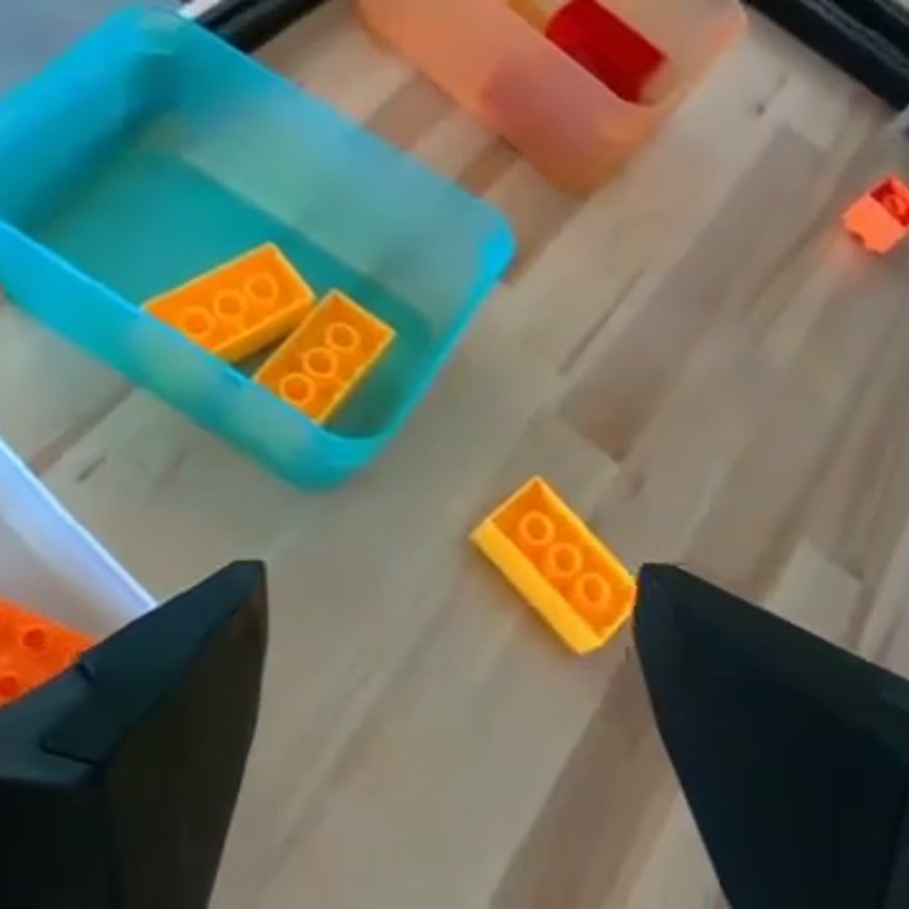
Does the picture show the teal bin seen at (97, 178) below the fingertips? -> No.
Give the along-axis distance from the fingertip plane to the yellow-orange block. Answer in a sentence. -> Looking down the gripper's axis, the fingertips are behind the yellow-orange block by 19.9 cm.
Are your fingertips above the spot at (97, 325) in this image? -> No.
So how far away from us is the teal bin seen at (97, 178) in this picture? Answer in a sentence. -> The distance between the lens and the teal bin is 36.4 cm.
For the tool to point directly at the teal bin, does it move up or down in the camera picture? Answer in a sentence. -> To point straight at the teal bin, the robot's hand shifts in its camera picture up.
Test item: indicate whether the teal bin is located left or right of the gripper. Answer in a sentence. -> To bring the tool in line with the teal bin, nudge it left.
